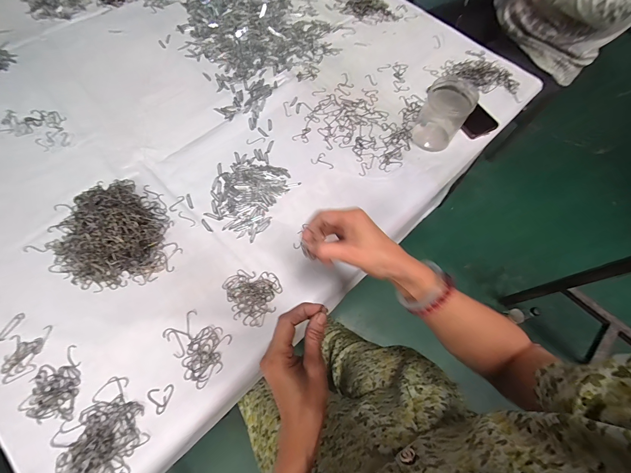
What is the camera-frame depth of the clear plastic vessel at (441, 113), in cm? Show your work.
Edge pixels: (465, 80), (417, 146)
Physical size across the line of sight ≈ 16.7 cm
Size in pixels = √((465 - 417)² + (146 - 80)²) = 82 px
Focal length ≈ 290 px
Depth = focal length · physical size / size in pixels = 290 · 16.7 / 82 = 59.1 cm
